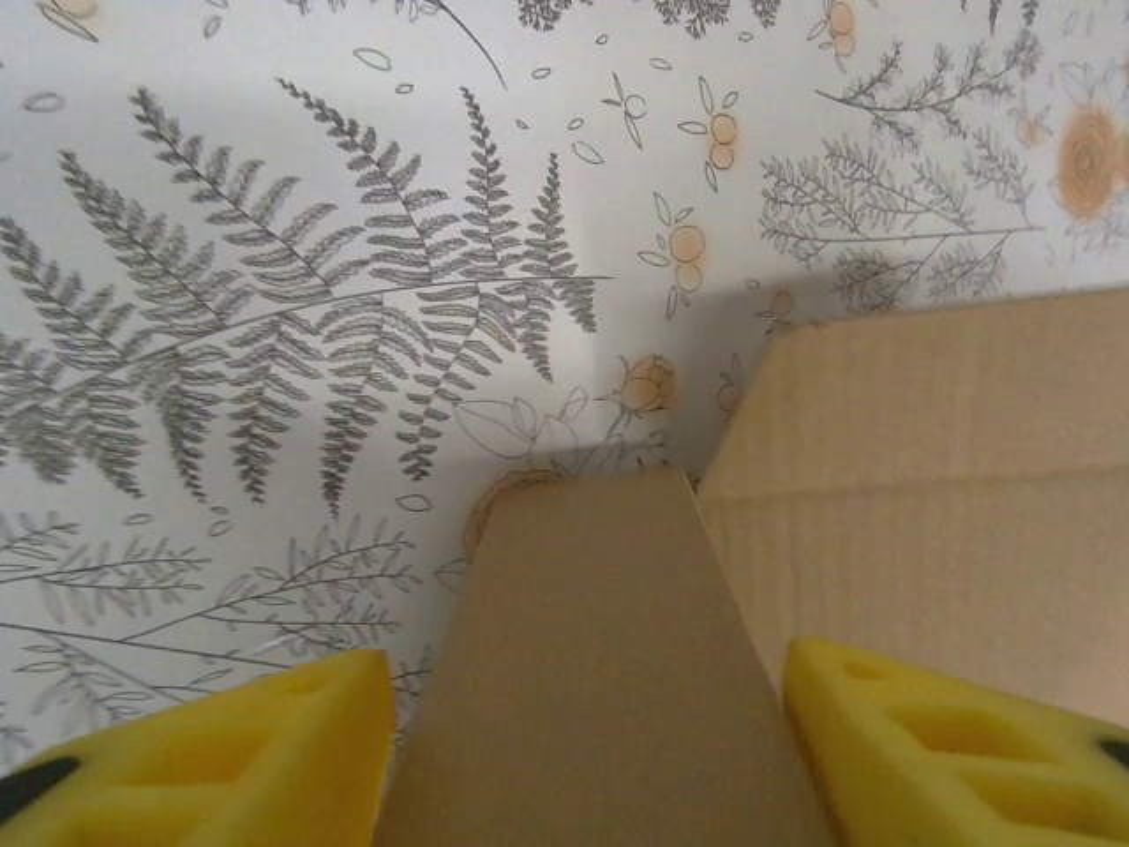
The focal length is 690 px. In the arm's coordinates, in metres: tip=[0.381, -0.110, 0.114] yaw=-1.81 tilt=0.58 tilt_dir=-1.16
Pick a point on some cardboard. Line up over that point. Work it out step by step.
Cardboard: at (602, 710)
Spot straight below the gripper: (583, 676)
Error right in the picture ≈ -0.002 m
Error up in the picture ≈ 0.000 m
Picture right, in the arm's axes = (cos(yaw), sin(yaw)) = (cos(-1.81), sin(-1.81)) = (-0.237, -0.972)
Picture up, in the arm's axes = (-sin(yaw), cos(yaw)) = (0.972, -0.237)
Move = error right × picture right + error up × picture up = -0.002 × (-0.237, -0.972) + 0.000 × (0.972, -0.237) = (0.000, 0.002) m
Goal = tip + move = (0.381, -0.110) + (0.000, 0.002) = (0.381, -0.108) m
Distance to move = √(0.000² + 0.002²) = 0.002 m
Already lined up (within 0.02 m)? 0.002 < 0.02, so yes
